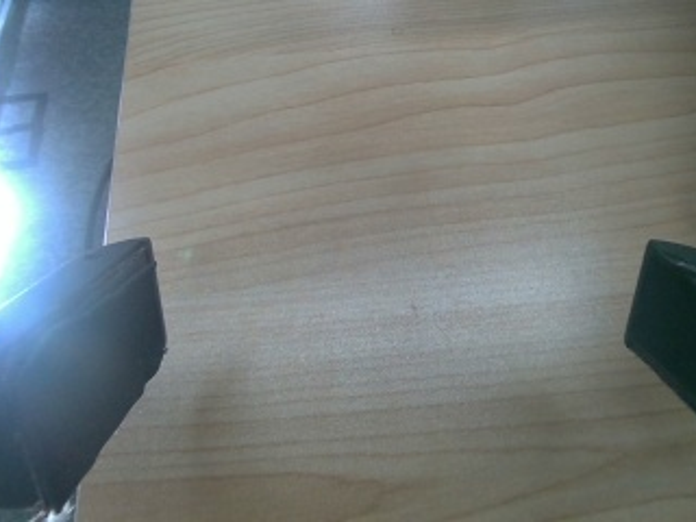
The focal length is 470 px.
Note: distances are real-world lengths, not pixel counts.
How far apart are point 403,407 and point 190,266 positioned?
0.066 metres

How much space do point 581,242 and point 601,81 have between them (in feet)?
0.224

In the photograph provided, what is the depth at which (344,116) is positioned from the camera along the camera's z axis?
152 millimetres

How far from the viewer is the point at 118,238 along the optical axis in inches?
5.23

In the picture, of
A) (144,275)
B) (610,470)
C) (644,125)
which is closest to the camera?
(144,275)

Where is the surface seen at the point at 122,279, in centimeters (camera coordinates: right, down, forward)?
(-3.6, 0.3, 7.6)

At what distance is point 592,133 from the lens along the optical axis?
0.150 m

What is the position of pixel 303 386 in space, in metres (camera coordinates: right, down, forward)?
(-0.011, 0.030, 0.114)

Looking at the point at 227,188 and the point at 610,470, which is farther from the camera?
the point at 227,188

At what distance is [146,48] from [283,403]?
131mm

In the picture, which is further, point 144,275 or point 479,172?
point 479,172

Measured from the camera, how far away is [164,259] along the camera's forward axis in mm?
129

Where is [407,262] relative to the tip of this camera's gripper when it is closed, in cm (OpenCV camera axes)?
(0.8, 0.5, 2.1)

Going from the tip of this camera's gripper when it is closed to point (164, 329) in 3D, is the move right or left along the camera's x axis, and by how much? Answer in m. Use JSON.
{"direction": "left", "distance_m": 0.043}

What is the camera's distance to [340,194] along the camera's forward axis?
138 mm

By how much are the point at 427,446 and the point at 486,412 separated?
16mm

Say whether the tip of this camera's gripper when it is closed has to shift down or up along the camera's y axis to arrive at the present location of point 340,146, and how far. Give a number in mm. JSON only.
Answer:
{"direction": "up", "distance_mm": 31}

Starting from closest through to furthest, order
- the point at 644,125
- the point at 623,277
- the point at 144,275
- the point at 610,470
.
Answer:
1. the point at 144,275
2. the point at 610,470
3. the point at 623,277
4. the point at 644,125

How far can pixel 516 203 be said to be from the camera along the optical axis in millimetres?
138

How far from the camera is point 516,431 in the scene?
10.9cm

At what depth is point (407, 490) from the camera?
0.104 meters

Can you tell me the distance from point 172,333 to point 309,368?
3.6 centimetres

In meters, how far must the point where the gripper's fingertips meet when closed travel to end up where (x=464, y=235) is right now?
0.035

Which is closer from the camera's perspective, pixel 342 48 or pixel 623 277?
pixel 623 277

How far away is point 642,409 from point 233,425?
9.8 cm

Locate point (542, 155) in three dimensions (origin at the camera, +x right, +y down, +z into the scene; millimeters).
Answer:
(61, -33, 146)

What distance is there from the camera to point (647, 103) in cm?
15.7
